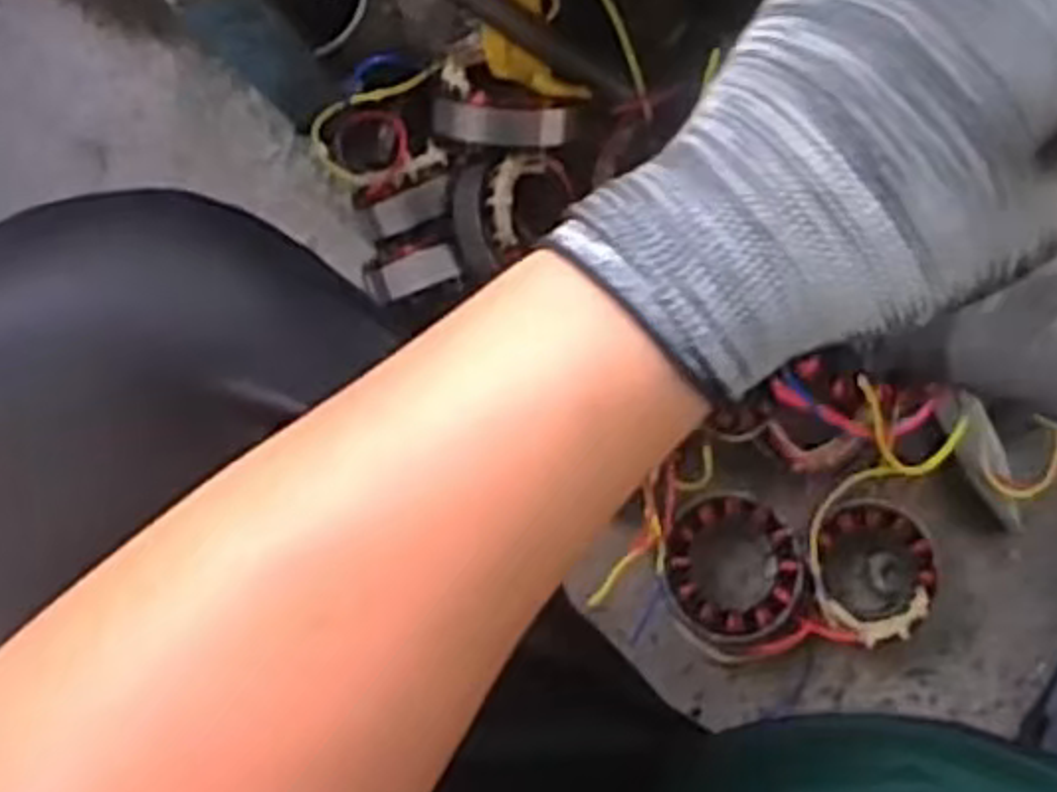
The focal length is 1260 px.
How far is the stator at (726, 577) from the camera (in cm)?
80.4
